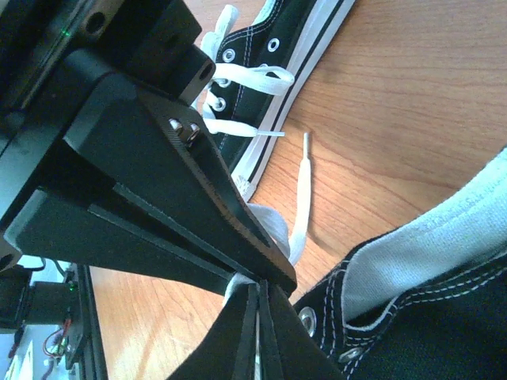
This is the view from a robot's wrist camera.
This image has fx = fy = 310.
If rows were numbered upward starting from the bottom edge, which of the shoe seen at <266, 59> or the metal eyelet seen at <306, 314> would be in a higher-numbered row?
the shoe
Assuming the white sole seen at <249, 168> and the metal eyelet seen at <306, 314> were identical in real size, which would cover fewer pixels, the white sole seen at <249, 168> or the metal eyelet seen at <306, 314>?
the white sole
